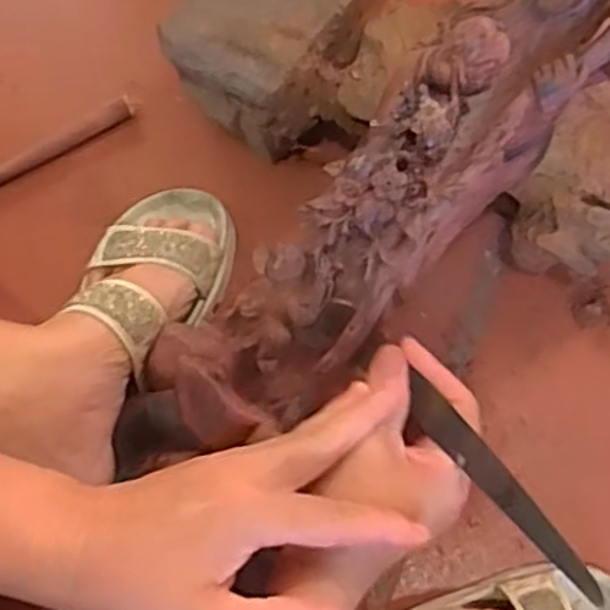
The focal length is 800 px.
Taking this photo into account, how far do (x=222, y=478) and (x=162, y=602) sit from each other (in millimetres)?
51

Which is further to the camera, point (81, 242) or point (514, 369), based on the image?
point (81, 242)

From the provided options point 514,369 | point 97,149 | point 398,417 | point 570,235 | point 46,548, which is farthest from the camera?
point 97,149

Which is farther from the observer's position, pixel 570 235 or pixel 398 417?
pixel 570 235

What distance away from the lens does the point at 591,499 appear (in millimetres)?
508

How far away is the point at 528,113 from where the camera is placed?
0.410 metres

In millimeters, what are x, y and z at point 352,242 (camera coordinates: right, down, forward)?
(26, -34, 440)

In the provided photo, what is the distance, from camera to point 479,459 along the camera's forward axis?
0.374 meters

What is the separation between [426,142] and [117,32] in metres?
0.346

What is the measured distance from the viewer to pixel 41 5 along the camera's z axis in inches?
25.67

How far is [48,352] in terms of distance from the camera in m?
0.452

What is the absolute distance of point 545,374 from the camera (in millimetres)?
537

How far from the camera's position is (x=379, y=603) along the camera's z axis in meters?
0.511

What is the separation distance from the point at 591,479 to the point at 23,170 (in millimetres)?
454

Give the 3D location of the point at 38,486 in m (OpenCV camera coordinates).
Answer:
(-0.106, 0.072, 0.328)

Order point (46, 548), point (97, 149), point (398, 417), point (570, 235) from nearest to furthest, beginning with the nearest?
point (46, 548) < point (398, 417) < point (570, 235) < point (97, 149)

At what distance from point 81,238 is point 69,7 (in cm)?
20.1

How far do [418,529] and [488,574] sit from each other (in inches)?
6.86

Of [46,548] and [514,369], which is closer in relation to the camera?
[46,548]

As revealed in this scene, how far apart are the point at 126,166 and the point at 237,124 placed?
0.335 ft

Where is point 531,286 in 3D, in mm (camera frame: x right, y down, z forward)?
(156, -13, 549)

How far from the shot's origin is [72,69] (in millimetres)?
624

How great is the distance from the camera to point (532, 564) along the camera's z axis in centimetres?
50.0
